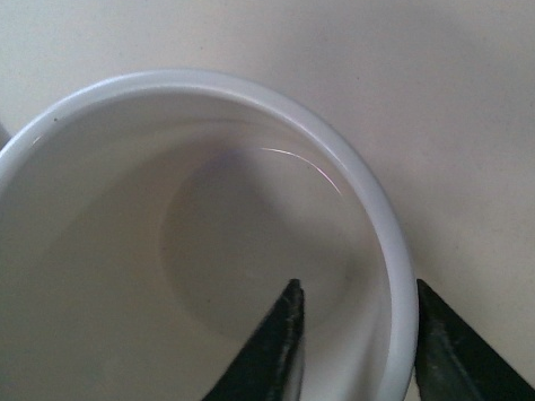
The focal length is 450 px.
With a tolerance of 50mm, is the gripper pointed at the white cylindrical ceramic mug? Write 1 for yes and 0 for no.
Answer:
0
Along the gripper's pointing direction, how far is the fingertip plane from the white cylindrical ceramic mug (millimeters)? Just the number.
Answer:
23
